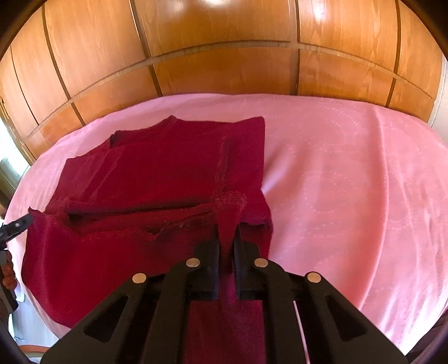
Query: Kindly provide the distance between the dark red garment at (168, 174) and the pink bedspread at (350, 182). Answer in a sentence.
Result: The dark red garment at (168, 174) and the pink bedspread at (350, 182) sit about 9.3 in from each other.
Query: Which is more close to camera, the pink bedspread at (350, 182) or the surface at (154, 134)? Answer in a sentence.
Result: Between the pink bedspread at (350, 182) and the surface at (154, 134), the lens is nearest to the pink bedspread at (350, 182).
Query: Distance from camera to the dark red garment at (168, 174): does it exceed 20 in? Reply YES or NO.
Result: NO
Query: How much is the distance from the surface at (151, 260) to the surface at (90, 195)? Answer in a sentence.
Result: Between the surface at (151, 260) and the surface at (90, 195), the distance is 6.4 in.
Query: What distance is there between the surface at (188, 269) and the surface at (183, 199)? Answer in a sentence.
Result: Measured in 3D, the distance from the surface at (188, 269) to the surface at (183, 199) is 4.5 in.
